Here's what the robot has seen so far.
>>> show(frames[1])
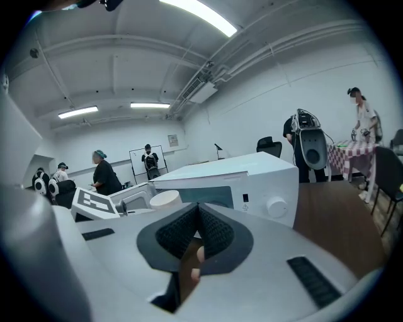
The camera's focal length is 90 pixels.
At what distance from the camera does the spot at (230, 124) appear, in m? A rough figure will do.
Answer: 2.6
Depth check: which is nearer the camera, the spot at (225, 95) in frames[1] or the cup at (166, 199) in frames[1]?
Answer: cup at (166, 199) in frames[1]
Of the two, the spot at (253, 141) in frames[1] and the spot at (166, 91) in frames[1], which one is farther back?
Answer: spot at (166, 91) in frames[1]
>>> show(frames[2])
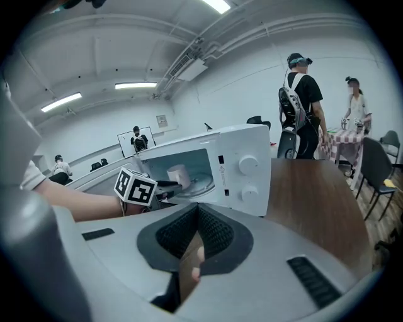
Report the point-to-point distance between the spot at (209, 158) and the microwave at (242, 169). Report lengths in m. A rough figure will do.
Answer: 0.1
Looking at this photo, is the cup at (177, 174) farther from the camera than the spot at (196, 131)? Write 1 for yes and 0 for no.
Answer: 0
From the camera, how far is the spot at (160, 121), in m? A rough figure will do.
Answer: 3.9
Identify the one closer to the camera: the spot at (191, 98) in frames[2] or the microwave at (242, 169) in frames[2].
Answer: microwave at (242, 169) in frames[2]
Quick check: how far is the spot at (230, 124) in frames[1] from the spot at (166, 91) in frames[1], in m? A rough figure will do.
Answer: 2.4
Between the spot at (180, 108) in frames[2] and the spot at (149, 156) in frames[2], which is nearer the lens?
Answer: spot at (149, 156) in frames[2]
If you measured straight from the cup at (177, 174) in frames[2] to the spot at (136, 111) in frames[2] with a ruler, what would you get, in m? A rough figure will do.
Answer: 4.3
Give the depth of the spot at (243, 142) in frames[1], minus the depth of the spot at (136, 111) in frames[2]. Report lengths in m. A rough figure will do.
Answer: -0.8
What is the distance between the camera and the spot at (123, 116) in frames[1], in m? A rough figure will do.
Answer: 2.9
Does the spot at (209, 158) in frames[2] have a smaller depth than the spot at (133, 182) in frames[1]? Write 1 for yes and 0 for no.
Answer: 1
